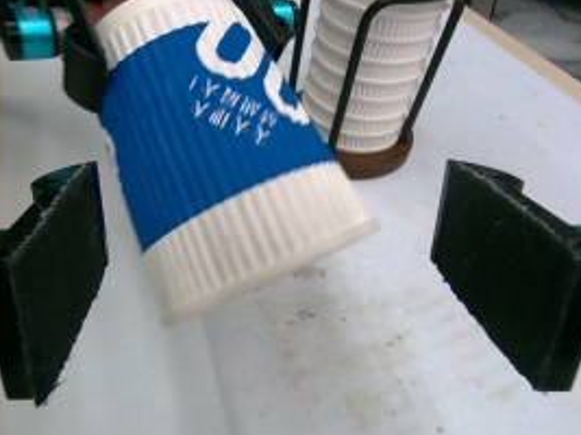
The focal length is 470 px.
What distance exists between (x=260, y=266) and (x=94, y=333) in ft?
0.49

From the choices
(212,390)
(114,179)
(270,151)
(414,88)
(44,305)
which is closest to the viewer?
(44,305)

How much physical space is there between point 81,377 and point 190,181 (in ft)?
0.46

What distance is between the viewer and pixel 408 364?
25.2cm

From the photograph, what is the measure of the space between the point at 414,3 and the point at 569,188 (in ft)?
0.66

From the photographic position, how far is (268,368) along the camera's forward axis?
0.24 metres

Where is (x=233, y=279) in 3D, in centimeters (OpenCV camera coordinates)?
(-1.6, 1.7, 12.8)

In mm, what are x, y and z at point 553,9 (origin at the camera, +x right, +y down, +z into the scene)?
(1314, -1050, 2552)

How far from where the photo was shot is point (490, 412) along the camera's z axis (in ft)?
0.79

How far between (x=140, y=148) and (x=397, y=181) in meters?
0.24

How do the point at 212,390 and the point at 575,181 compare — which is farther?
the point at 575,181

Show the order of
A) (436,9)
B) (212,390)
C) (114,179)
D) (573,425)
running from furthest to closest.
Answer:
(114,179) > (436,9) > (573,425) > (212,390)

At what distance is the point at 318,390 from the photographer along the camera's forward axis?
234mm

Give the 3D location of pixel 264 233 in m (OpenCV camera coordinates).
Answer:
(-0.008, 0.004, 0.130)

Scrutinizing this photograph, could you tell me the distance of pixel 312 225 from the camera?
5.18 inches

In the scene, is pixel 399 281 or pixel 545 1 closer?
pixel 399 281

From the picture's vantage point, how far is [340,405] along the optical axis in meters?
0.23

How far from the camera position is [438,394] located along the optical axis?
24.3 cm

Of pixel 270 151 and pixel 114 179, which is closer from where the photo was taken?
pixel 270 151

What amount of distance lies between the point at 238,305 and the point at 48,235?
186 mm

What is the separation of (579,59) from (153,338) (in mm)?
2461

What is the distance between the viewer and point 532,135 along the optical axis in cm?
42.3

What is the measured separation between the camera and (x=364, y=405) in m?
0.23
